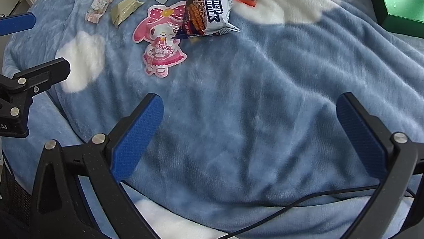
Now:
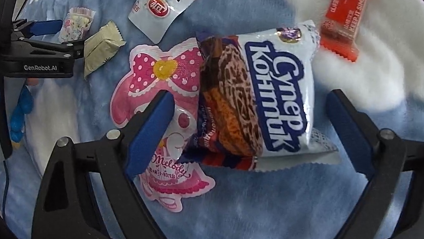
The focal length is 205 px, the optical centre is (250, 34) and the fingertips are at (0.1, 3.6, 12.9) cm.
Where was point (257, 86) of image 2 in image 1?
[206, 1]
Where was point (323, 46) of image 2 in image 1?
[239, 1]
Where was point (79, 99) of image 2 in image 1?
[106, 37]
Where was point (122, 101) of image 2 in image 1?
[142, 28]
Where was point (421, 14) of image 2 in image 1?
out of view
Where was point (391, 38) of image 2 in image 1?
out of view
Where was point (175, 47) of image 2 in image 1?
[172, 5]
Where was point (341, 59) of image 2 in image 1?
[248, 6]
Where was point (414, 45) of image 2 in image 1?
[289, 0]
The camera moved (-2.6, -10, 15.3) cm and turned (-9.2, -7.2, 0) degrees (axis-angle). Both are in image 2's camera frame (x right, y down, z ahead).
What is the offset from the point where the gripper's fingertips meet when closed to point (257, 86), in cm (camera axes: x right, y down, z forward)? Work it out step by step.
Same point in image 1: (206, 1)
Lens distortion: small
Corrected for the turn = (206, 1) rotated by (9.2, 7.2, 0) degrees = (231, -33)
Shift in y = -33 - 86 = -119 px
Pixels from centre = -33 - 34 = -67 px
Depth = (focal length * move down - pixels from centre * move ahead) / shift = (205 * (-10) - (-67) * 15.3) / (-119) = (-2050 - (-1025.1)) / (-119) = -1024.9 / (-119) = 8.6 cm
Right of the camera = (x - centre x) * depth / focal length = (257 - 250) * 8.6 / 205 = 0.3 cm
Down from the camera = (y - centre y) * depth / focal length = (86 - 34) * 8.6 / 205 = 2.2 cm
From the fingertips = (right, down, depth) - fingertips = (0.3, 2.2, 8.6) - (0.1, 3.6, 12.9) = (0.2, -1.4, -4.3) cm
Between the fingers? no
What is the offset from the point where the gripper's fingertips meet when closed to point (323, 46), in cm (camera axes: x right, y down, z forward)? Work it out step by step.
Same point in image 1: (239, 1)
Lens distortion: small
Corrected for the turn = (239, 1) rotated by (9.2, 7.2, 0) degrees = (265, -34)
Shift in y = -34 - 46 = -80 px
Pixels from centre = -34 - 34 = -68 px
Depth = (focal length * move down - pixels from centre * move ahead) / shift = (205 * (-10) - (-68) * 15.3) / (-80) = (-2050 - (-1040.4)) / (-80) = -1009.6 / (-80) = 12.6 cm
Right of the camera ~ 4.8 cm
Down from the camera ~ 0.8 cm
From the fingertips = (right, down, depth) - fingertips = (4.8, 0.8, 12.6) - (0.1, 3.6, 12.9) = (4.7, -2.8, -0.3) cm
Between the fingers? no
